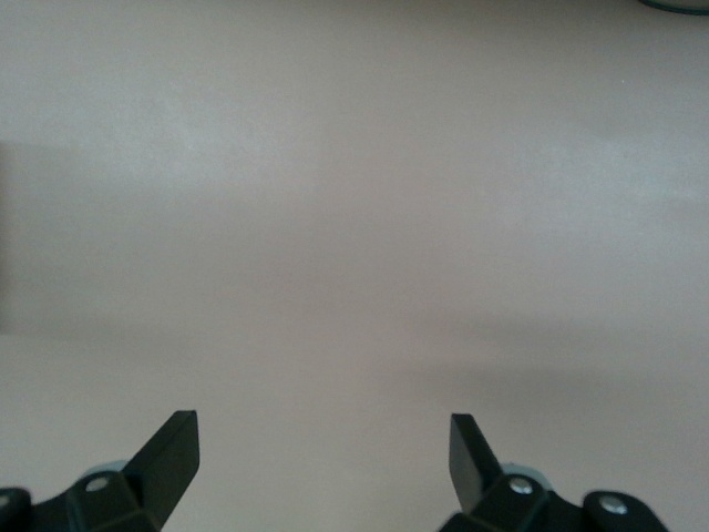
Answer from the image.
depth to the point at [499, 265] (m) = 0.563
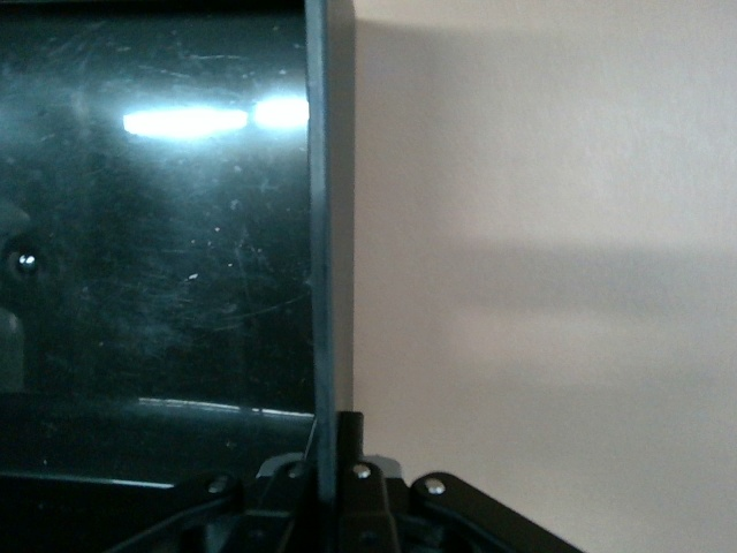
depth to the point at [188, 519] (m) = 0.099
